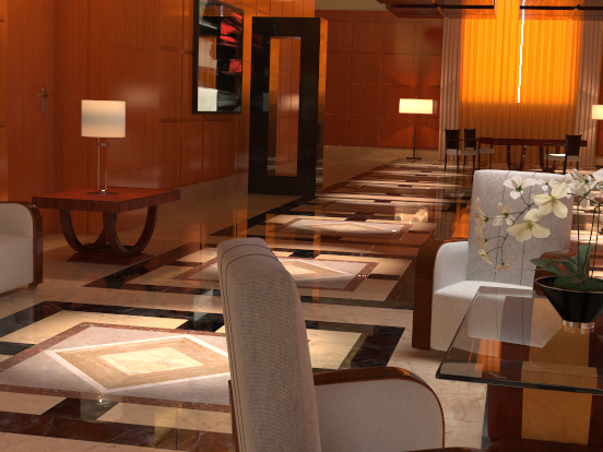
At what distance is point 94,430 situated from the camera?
3804 mm

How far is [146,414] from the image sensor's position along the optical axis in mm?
4018

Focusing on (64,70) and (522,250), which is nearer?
(522,250)

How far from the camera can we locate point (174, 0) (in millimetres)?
10973

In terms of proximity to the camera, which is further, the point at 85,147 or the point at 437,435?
the point at 85,147

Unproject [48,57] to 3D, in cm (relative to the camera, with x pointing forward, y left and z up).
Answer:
(893, 232, 155)

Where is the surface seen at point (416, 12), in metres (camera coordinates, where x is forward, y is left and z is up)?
(20.14, -2.41, 4.47)

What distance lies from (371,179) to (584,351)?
46.0 feet

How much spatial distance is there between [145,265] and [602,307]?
15.3 feet

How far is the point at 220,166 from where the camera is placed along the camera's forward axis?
514 inches

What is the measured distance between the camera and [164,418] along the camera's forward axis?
13.0 ft

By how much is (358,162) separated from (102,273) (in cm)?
1567

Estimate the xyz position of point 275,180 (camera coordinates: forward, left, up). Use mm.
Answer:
(13746, 363, 645)

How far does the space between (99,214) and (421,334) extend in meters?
4.88

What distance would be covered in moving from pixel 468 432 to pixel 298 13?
14.1 m

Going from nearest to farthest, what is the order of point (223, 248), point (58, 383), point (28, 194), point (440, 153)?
point (223, 248)
point (58, 383)
point (28, 194)
point (440, 153)

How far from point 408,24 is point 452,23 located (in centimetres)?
116

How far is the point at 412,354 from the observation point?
5098 millimetres

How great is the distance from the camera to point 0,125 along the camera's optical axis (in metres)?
7.49

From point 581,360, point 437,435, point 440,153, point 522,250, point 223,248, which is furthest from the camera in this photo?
point 440,153

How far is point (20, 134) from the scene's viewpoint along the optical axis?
8.50 meters

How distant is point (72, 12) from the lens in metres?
8.95

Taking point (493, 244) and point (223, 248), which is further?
point (493, 244)
